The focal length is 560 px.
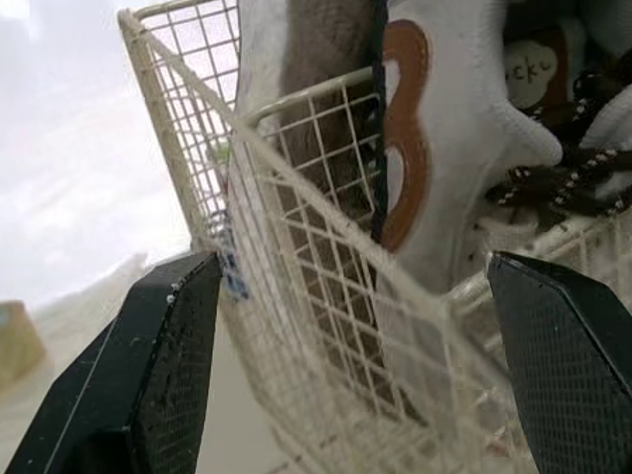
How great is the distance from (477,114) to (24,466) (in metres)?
0.10

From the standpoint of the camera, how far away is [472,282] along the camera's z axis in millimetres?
122

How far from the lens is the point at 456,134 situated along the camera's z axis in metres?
0.12

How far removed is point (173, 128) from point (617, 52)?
0.17 metres

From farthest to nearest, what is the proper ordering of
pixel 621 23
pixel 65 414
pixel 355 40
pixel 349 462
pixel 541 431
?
pixel 349 462
pixel 355 40
pixel 621 23
pixel 541 431
pixel 65 414

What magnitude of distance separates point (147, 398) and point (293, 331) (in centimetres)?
15.9

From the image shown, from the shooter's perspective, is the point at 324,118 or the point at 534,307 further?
the point at 324,118

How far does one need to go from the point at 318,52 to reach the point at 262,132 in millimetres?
33

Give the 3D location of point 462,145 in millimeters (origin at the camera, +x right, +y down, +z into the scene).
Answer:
(32, -20, 120)

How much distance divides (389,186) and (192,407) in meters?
0.08

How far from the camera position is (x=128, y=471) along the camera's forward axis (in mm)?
61

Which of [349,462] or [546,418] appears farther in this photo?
[349,462]

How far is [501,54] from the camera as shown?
115mm

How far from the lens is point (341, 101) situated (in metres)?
0.19

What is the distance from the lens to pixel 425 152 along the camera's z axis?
0.421 ft

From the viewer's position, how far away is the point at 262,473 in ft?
1.03

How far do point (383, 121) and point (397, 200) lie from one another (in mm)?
21

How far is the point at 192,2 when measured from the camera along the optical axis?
22.7cm

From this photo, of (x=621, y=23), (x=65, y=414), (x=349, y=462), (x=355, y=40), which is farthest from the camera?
(x=349, y=462)

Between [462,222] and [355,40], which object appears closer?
[462,222]

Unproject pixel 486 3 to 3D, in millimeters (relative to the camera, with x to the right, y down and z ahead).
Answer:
(34, -47, 111)

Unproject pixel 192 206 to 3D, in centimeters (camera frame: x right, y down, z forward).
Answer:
(-5.8, -1.5, 26.1)

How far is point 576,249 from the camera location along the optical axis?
5.07 inches
